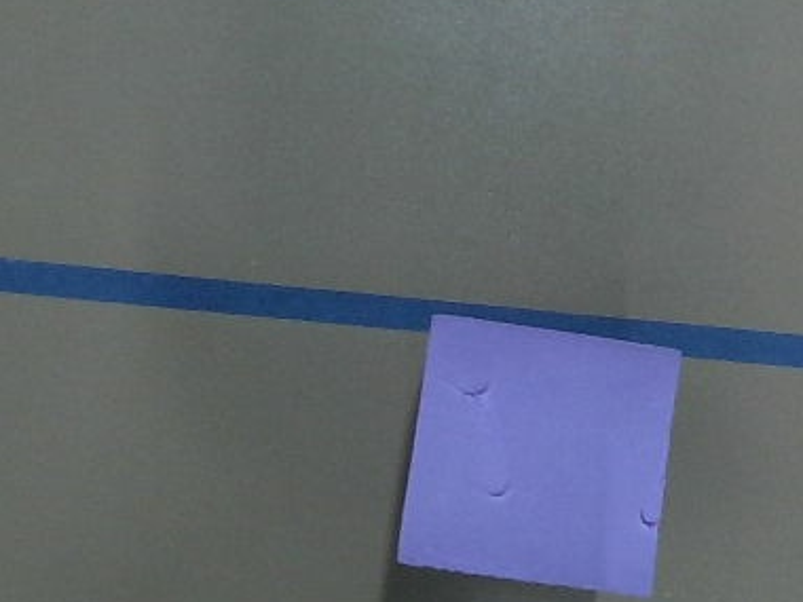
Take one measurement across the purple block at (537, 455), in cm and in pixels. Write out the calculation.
True span ≈ 4.9 cm
Edges: (416, 438), (665, 473)
Span in the image = sqrt((665 - 416)^2 + (473 - 438)^2) = 251 px
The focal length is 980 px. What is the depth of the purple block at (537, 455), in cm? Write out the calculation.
Depth = focal length * true span / span in the image = 980 * 4.9 / 251 = 19.1 cm
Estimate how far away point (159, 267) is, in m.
0.233
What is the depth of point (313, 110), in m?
0.232
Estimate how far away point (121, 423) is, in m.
0.234
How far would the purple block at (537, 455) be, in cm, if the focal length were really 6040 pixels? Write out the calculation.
Depth = focal length * true span / span in the image = 6040 * 4.9 / 251 = 117.9 cm
